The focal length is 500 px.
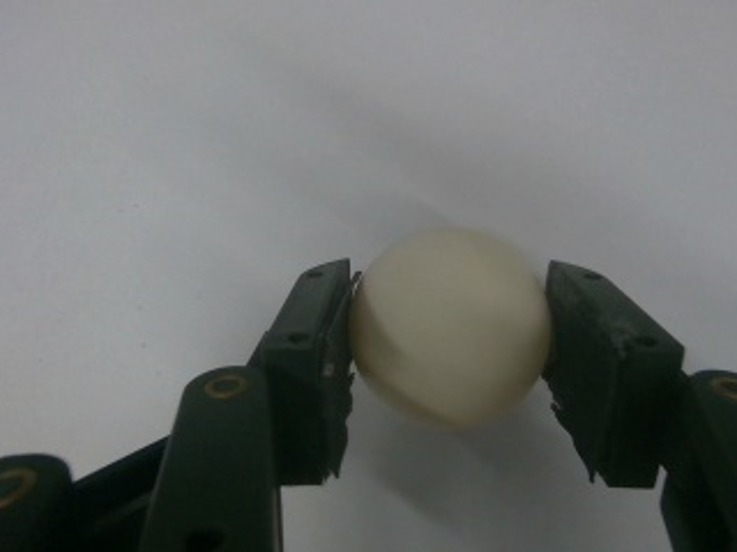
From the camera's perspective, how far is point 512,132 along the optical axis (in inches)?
6.38

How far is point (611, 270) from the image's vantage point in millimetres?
148

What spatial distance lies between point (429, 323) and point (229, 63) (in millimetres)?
127

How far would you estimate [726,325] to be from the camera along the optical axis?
0.470 feet

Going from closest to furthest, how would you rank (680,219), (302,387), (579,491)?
(302,387), (579,491), (680,219)

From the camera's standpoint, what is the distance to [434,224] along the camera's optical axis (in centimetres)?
15.3

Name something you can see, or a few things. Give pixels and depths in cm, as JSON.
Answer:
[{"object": "cream ball", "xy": [447, 330], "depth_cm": 8.7}, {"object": "white table", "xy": [141, 139], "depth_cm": 16.0}]

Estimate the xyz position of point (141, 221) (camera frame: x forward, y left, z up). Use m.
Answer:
(0.152, 0.067, 0.016)

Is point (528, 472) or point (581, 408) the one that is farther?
point (528, 472)

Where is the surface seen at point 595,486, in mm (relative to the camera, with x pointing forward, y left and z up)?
(130, -61, -57)

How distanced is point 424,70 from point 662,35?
0.09 m

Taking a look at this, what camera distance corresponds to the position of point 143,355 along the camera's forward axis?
0.14 metres

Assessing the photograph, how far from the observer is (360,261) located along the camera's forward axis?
149mm

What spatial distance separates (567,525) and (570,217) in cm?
8.9

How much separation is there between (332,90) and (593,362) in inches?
4.94

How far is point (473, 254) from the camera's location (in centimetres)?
9.2

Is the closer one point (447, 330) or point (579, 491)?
point (447, 330)

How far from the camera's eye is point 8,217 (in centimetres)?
15.2
